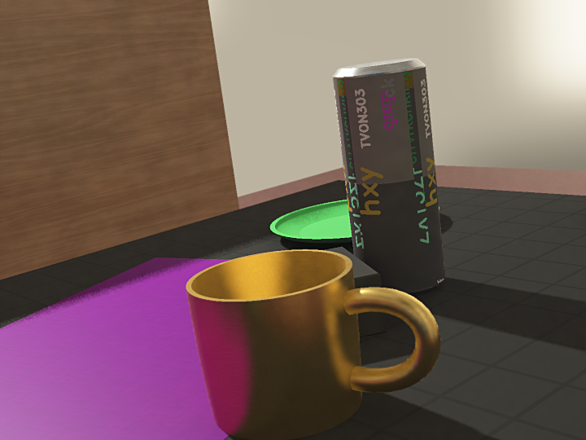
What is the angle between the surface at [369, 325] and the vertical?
0°
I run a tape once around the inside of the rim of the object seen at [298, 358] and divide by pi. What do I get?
7 centimetres
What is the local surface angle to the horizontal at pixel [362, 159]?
90°
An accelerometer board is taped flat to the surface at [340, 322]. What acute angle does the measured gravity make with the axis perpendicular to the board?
89°
